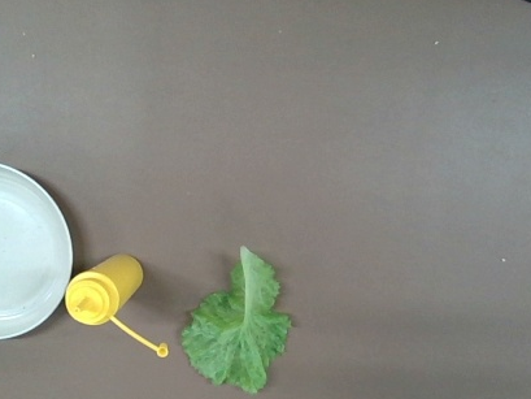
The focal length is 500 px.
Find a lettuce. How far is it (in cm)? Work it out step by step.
Location: (242, 328)
Endpoints: (206, 379), (277, 281)
Span in pixels = sqrt((277 - 206)**2 + (379 - 281)**2) = 121 px
Actual span ~ 14.1 cm
Distance = focal length * actual span / span in pixels = 500 * 14.1 / 121 = 58.3 cm
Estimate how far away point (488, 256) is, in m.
0.560
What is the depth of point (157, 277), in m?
0.576
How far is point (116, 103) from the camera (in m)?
0.547
